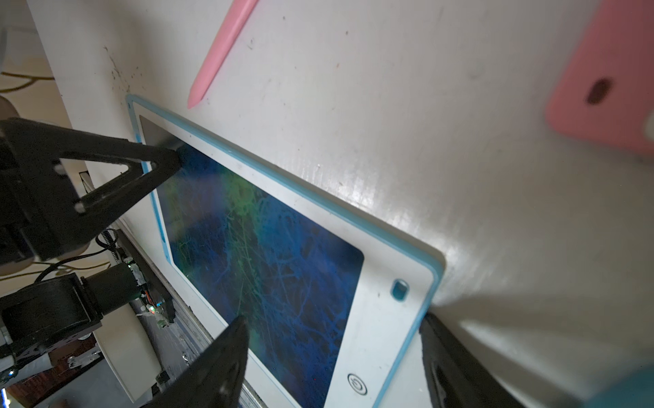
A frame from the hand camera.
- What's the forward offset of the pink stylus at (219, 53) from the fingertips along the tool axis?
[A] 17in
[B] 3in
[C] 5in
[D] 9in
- B
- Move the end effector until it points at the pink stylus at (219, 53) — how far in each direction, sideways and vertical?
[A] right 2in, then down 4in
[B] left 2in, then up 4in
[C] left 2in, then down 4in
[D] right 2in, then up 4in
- B
